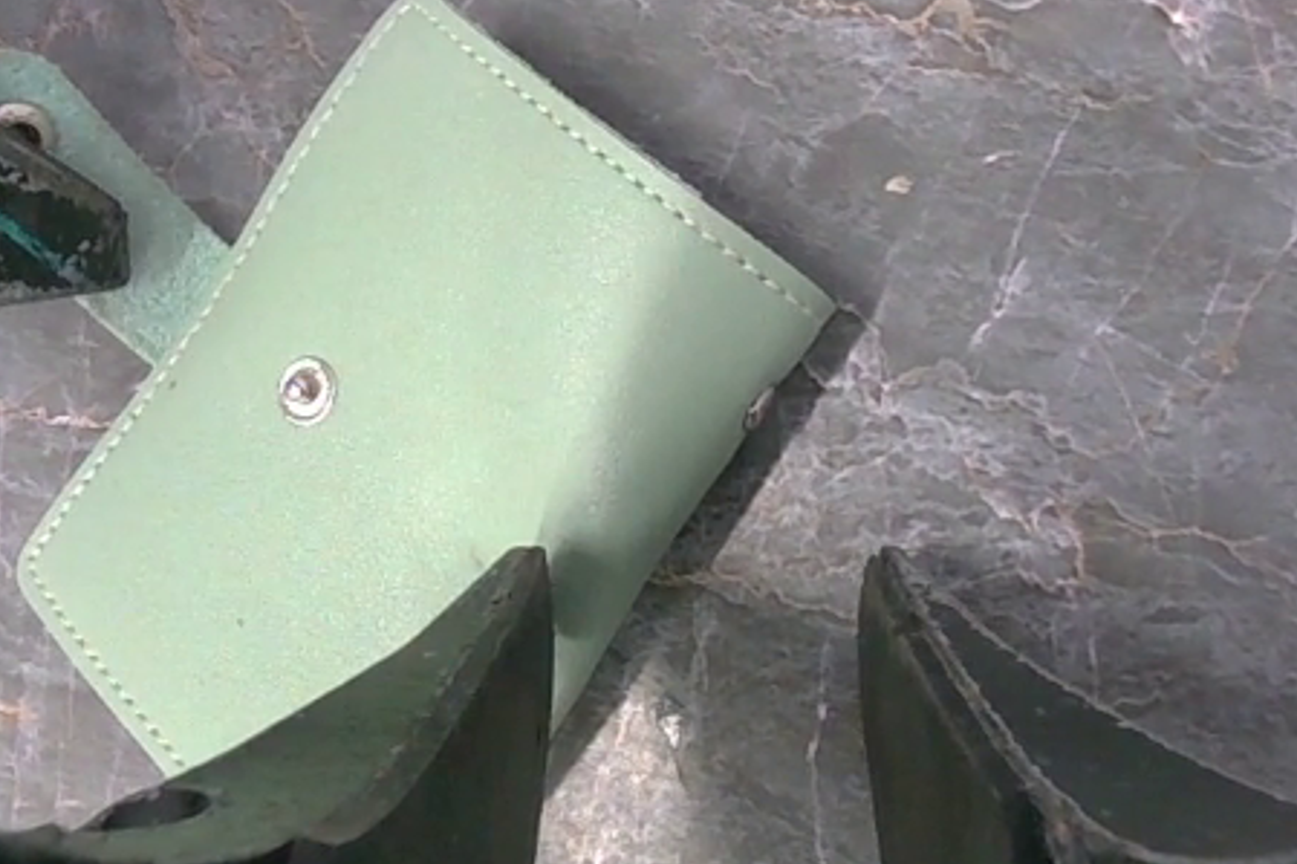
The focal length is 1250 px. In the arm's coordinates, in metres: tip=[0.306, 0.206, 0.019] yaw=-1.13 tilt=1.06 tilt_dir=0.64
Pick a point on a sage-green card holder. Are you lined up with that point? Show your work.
Sage-green card holder: pixel (483, 353)
Going straight down, the gripper lands at: (737, 573)
Offset right in the image ≈ -0.027 m
Offset up in the image ≈ 0.027 m
Image right, in the arm's axes = (cos(yaw), sin(yaw)) = (cos(-1.13), sin(-1.13)) = (0.427, -0.904)
Image up, in the arm's axes = (-sin(yaw), cos(yaw)) = (0.904, 0.427)
Move = offset right × image right + offset up × image up = -0.027 × (0.427, -0.904) + 0.027 × (0.904, 0.427) = (0.013, 0.036) m
New position = tip + move = (0.306, 0.206) + (0.013, 0.036) = (0.319, 0.242) m
Length of the move = √(0.013² + 0.036²) = 0.038 m
Lined up (within 0.02 m)? 0.038 ≥ 0.02, so no
